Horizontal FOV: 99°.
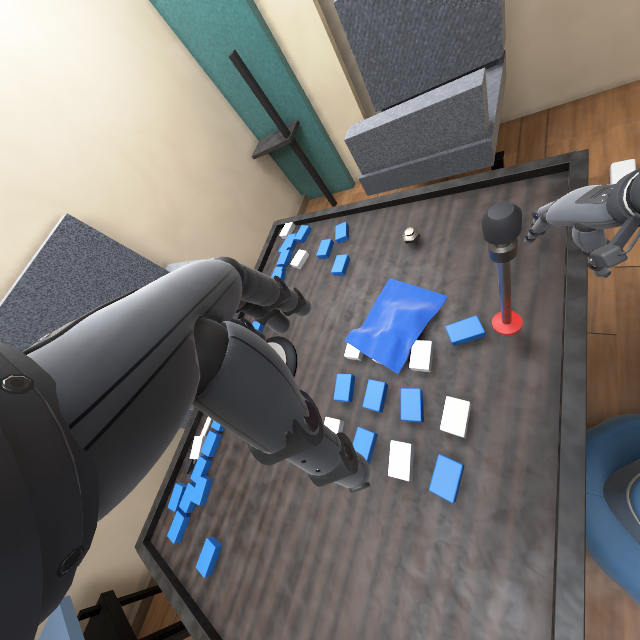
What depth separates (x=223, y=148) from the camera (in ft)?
6.508

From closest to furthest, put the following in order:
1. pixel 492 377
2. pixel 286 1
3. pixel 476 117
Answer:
pixel 492 377 → pixel 476 117 → pixel 286 1

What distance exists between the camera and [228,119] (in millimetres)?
2001

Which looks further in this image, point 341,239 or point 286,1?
point 286,1

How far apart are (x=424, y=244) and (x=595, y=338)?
87.9 cm

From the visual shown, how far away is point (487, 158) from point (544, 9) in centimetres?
86.7

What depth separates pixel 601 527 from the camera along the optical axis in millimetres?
774

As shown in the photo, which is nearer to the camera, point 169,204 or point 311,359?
point 311,359

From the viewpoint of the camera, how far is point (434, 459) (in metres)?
0.616

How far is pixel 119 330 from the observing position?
2.48 inches

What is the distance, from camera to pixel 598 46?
4.500 ft

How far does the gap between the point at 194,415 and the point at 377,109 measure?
1929 mm

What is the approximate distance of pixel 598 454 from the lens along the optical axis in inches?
32.86

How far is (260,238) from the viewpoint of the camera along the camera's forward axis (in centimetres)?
230.4

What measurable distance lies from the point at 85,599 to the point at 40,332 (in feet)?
5.004

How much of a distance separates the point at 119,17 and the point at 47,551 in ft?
7.952

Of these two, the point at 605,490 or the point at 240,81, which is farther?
the point at 240,81

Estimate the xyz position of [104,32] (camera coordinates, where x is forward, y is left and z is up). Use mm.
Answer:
(1412, 1127, 1504)

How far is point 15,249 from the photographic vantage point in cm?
121.6

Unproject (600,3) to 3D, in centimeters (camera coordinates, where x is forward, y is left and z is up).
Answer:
(125.0, -129.9, 146.6)

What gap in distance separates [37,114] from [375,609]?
2207 mm

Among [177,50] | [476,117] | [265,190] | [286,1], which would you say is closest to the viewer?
[476,117]

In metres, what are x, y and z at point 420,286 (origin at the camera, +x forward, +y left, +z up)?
(0.818, -0.304, 0.101)
